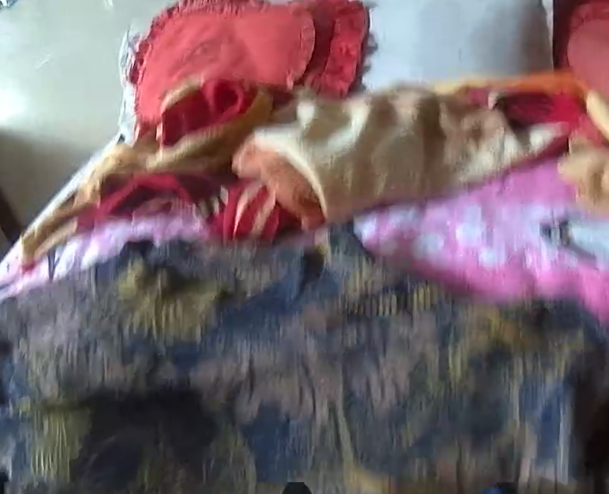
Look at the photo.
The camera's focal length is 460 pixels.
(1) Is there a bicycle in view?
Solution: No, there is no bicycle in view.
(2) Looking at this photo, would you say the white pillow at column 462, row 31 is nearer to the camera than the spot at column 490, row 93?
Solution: no
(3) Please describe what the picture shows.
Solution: The picture shows a bed with a pink sheet, pillows at its head, a rumpled multicoloured blanket, and a dark patterned cloth spread across the foreground.
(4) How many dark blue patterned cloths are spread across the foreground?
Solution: One
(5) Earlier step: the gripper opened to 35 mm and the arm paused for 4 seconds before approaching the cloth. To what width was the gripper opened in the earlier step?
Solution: 35 mm
